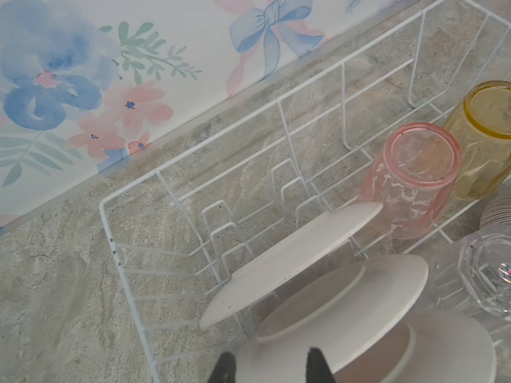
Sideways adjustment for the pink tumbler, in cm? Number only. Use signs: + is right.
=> 13.4
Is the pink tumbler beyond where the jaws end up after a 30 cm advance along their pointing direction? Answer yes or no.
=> No
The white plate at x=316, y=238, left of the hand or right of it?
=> right
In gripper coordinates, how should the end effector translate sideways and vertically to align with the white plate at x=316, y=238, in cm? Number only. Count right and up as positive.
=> [3.8, -3.5]
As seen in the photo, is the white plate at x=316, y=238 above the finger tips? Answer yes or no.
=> Yes
